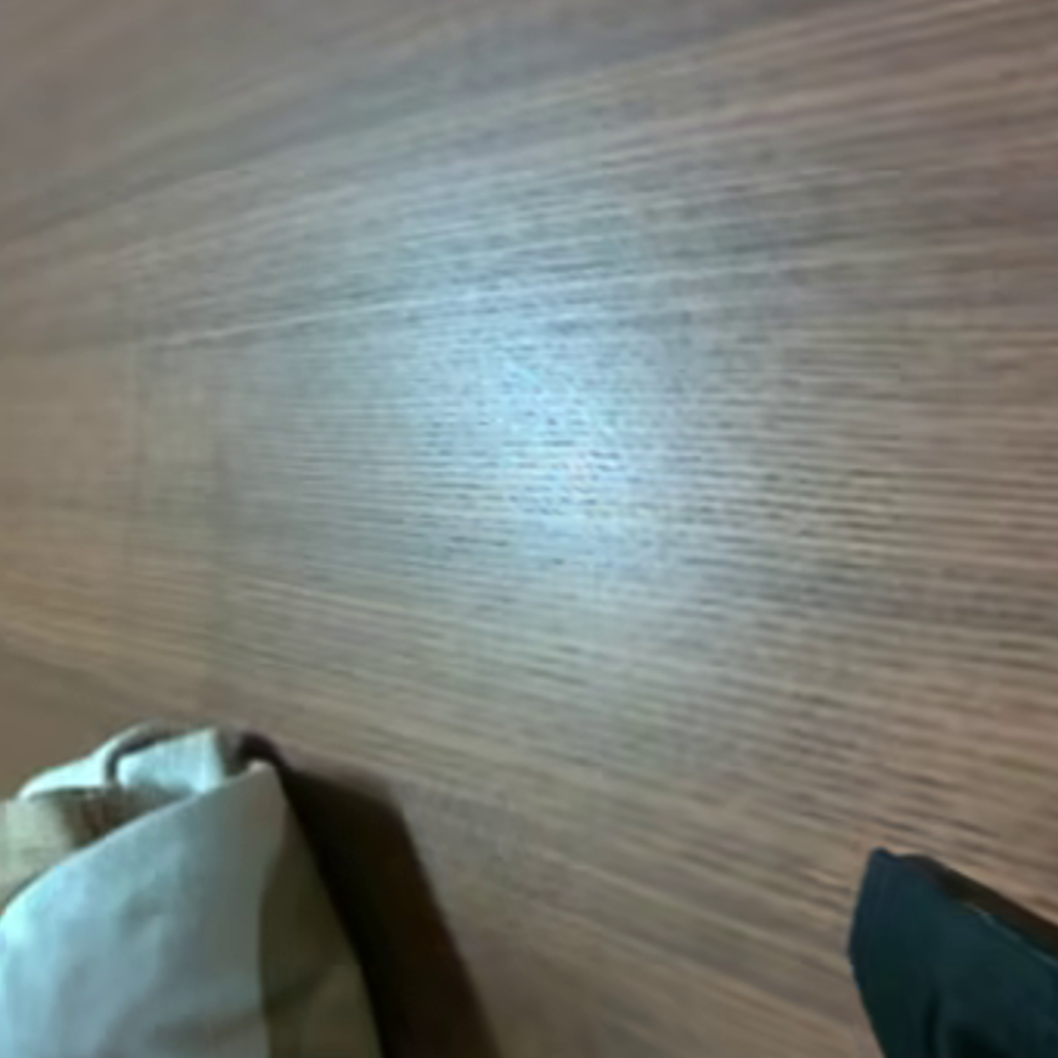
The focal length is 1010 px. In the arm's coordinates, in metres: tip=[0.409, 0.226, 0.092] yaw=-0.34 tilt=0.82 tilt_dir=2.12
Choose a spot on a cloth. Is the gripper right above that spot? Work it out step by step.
Cloth: at (138, 966)
Going straight down, the gripper lands at: (773, 754)
Gap right in the picture ≈ -0.114 m
Gap up in the picture ≈ -0.051 m
Picture right, in the arm's axes = (cos(yaw), sin(yaw)) = (cos(-0.34), sin(-0.34)) = (0.943, -0.333)
Picture up, in the arm's axes = (-sin(yaw), cos(yaw)) = (0.333, 0.943)
Move = gap right × picture right + gap up × picture up = -0.114 × (0.943, -0.333) + (-0.051) × (0.333, 0.943) = (-0.124, -0.010) m
New position = tip + move = (0.409, 0.226) + (-0.124, -0.010) = (0.285, 0.216) m
Length of the move = √((-0.124)² + (-0.010)²) = 0.124 m
Lined up (within 0.02 m)? 0.124 ≥ 0.02, so no
